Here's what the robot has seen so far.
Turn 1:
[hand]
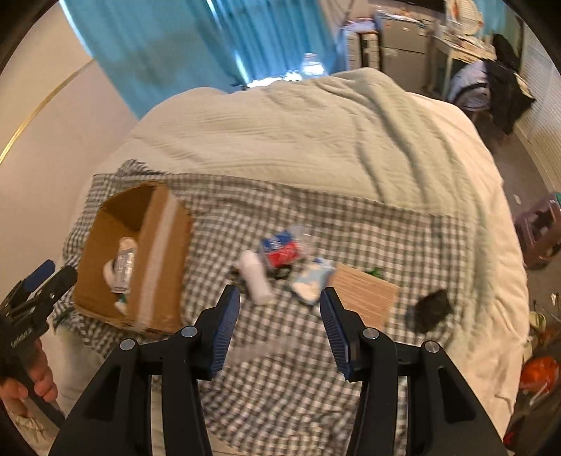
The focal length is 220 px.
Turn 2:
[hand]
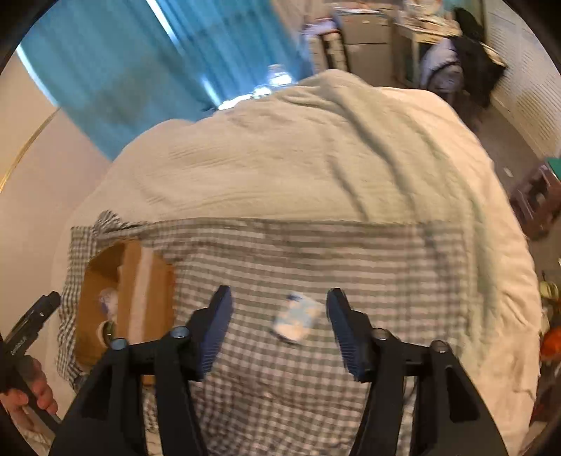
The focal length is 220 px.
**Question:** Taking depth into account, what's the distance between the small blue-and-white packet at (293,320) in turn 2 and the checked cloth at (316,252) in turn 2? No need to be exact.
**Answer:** 117 mm

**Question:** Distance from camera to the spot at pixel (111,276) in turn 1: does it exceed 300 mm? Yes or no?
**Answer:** yes

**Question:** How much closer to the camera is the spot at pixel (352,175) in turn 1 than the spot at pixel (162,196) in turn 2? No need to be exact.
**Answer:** 84 mm

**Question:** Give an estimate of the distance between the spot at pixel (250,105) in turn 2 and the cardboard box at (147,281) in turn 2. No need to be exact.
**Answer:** 612 mm

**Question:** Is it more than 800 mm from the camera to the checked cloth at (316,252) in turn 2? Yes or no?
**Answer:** no

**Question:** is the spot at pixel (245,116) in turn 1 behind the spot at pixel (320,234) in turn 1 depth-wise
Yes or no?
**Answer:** yes

